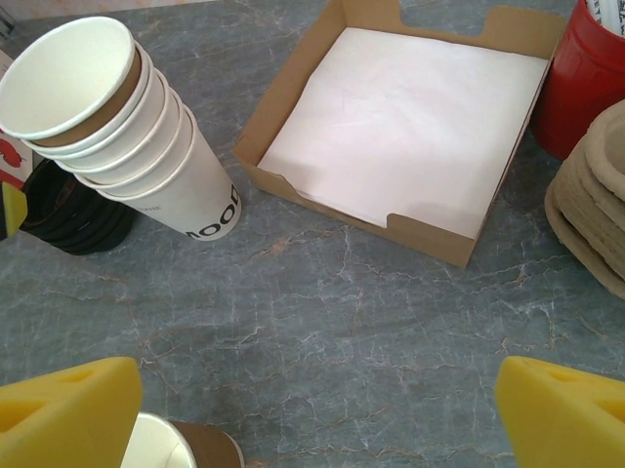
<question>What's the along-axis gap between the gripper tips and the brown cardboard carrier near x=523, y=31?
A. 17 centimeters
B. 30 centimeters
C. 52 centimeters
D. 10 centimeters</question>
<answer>B</answer>
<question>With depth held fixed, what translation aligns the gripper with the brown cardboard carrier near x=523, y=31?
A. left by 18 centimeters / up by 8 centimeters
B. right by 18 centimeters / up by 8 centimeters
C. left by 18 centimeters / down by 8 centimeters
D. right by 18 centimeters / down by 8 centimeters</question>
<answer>B</answer>
